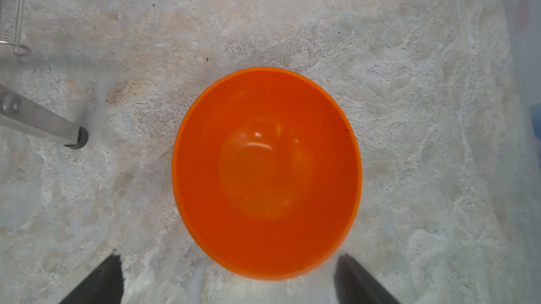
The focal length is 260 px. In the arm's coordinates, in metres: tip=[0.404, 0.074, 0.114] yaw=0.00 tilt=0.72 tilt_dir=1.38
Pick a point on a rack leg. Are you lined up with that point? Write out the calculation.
Rack leg: pixel (75, 138)
Where the gripper would land, going straight down: (219, 244)
Offset right in the image ≈ -0.096 m
Offset up in the image ≈ 0.058 m
Image right, in the arm's axes = (cos(yaw), sin(yaw)) = (cos(0.00), sin(0.00)) = (1.000, 0.000)
Image up, in the arm's axes = (-sin(yaw), cos(yaw)) = (0.000, 1.000)
Move = offset right × image right + offset up × image up = -0.096 × (1.000, 0.000) + 0.058 × (0.000, 1.000) = (-0.096, 0.058) m
New position = tip + move = (0.404, 0.074) + (-0.096, 0.058) = (0.308, 0.132) m
Length of the move = √((-0.096)² + 0.058²) = 0.112 m
Lined up (within 0.02 m)? 0.112 ≥ 0.02, so no
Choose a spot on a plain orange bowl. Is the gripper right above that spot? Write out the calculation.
Plain orange bowl: pixel (266, 172)
Where the gripper would land, going straight down: (219, 244)
Offset right in the image ≈ 0.035 m
Offset up in the image ≈ 0.039 m
Image right, in the arm's axes = (cos(yaw), sin(yaw)) = (cos(0.00), sin(0.00)) = (1.000, 0.000)
Image up, in the arm's axes = (-sin(yaw), cos(yaw)) = (0.000, 1.000)
Move = offset right × image right + offset up × image up = 0.035 × (1.000, 0.000) + 0.039 × (0.000, 1.000) = (0.035, 0.039) m
New position = tip + move = (0.404, 0.074) + (0.035, 0.039) = (0.439, 0.113) m
Length of the move = √(0.035² + 0.039²) = 0.052 m
Lined up (within 0.02 m)? 0.052 ≥ 0.02, so no
